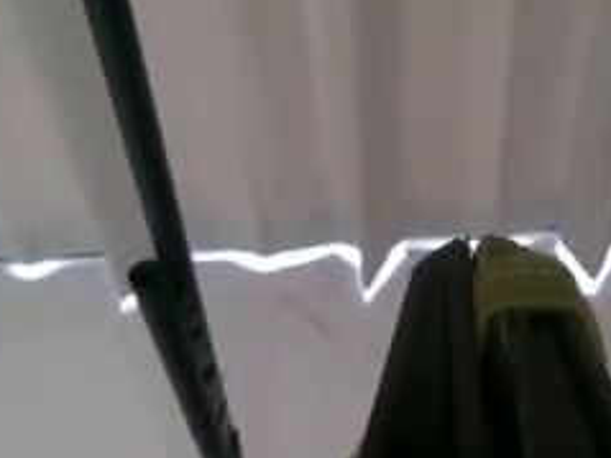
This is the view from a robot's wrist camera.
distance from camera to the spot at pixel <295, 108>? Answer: From where the picture was taken, the spot at pixel <295, 108> is about 4.2 feet away.
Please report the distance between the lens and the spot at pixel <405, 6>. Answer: By my estimate, the spot at pixel <405, 6> is 3.8 feet from the camera.
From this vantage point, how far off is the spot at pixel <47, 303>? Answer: The spot at pixel <47, 303> lies at roughly 4.9 feet from the camera.
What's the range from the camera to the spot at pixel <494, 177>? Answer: Along the camera's viewing axis, the spot at pixel <494, 177> is 4.4 feet out.
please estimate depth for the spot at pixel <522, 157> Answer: The range from the camera to the spot at pixel <522, 157> is 4.4 feet.
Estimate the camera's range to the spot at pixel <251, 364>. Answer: The distance between the lens and the spot at pixel <251, 364> is 4.5 feet.
